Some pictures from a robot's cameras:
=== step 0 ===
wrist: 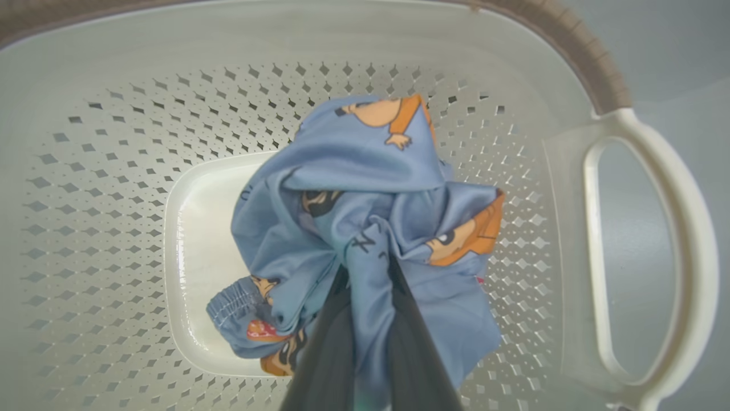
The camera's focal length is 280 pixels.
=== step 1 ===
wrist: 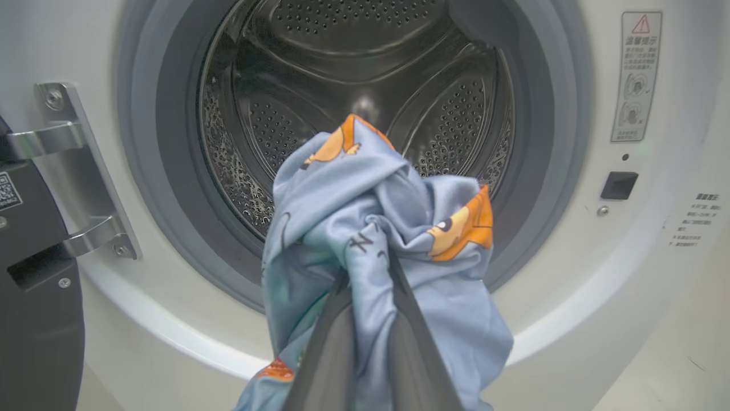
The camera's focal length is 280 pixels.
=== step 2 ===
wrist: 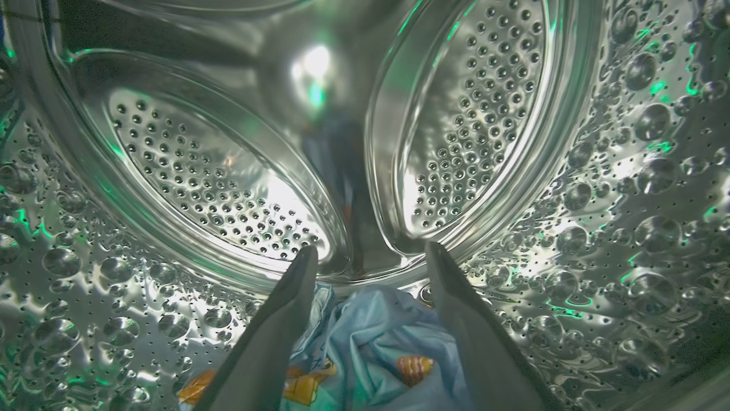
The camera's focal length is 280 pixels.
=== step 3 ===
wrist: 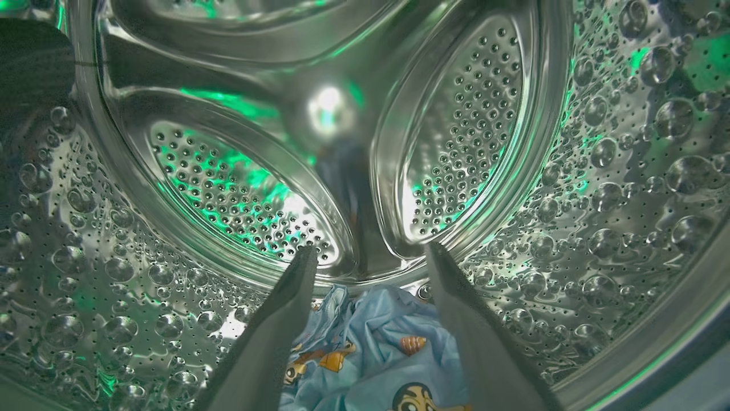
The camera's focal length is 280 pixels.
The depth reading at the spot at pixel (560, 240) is 26.3 centimetres.
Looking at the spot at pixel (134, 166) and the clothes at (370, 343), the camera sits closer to the clothes at (370, 343).
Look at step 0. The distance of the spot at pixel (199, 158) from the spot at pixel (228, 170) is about 2.3 centimetres.
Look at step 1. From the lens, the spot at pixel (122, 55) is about 17.1 centimetres away.
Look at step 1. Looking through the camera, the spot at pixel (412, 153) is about 56.6 centimetres away.
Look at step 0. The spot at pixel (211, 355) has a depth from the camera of 20.2 centimetres.
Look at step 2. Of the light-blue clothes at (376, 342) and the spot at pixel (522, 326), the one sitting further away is the spot at pixel (522, 326).
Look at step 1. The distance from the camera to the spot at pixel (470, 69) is 48.6 centimetres.
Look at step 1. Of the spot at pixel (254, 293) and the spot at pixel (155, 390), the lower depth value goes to the spot at pixel (254, 293).
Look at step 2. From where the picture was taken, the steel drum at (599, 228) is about 21.1 centimetres away.
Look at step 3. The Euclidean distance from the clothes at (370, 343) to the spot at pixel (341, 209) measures 21.5 centimetres.
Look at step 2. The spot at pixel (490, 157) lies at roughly 30.8 centimetres from the camera.
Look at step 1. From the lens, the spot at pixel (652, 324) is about 25.6 centimetres away.
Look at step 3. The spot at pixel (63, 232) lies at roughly 23.5 centimetres from the camera.
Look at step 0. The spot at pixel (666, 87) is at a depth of 33.3 centimetres.
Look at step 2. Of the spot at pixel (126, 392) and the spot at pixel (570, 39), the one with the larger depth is the spot at pixel (570, 39).
